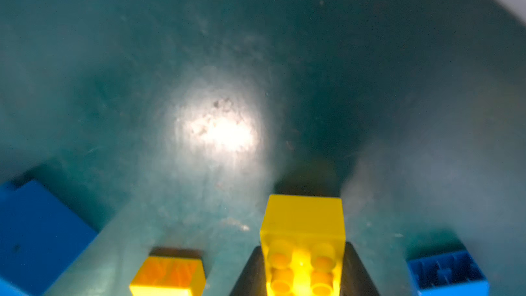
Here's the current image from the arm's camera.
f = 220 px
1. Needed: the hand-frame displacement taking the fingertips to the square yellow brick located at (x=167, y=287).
Left by 6.5 cm / down by 2.3 cm / forward by 0.4 cm.
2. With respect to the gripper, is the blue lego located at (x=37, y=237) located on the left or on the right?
Left.
